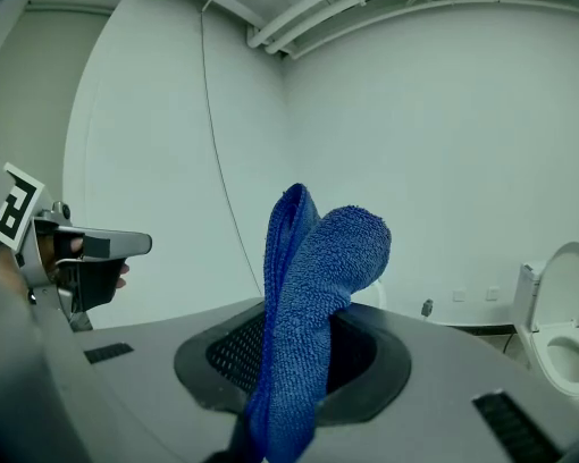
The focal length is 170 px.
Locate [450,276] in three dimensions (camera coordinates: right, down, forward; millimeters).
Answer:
(1113, 340, 914)

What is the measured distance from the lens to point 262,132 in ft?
3.959

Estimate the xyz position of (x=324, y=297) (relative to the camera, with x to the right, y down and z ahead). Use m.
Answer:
(0.016, 0.032, 0.079)

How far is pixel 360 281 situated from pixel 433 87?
1.467 m

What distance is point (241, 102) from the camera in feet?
3.368

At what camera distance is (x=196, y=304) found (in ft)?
2.783

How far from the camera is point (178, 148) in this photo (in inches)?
29.66

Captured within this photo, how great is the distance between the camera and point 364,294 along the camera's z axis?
997 mm

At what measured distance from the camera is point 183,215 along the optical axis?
80.3 centimetres

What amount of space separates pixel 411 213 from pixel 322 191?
0.724 meters

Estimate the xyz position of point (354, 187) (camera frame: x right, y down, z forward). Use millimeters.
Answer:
(507, -336, 1247)

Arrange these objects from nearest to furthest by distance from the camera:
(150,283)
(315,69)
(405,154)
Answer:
(150,283)
(405,154)
(315,69)

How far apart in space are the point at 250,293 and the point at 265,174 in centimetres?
86.3

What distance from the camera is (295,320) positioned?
78 mm

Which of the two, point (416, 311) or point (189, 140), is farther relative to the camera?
point (416, 311)

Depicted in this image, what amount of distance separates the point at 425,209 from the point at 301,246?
1.262 metres

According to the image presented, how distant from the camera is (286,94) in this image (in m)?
1.409

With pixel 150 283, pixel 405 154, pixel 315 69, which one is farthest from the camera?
pixel 315 69

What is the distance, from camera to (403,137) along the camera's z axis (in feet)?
3.061

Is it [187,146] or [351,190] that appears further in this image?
[351,190]

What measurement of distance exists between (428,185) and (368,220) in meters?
1.229

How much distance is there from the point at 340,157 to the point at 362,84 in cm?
62.0

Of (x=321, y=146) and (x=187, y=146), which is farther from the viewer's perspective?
(x=321, y=146)
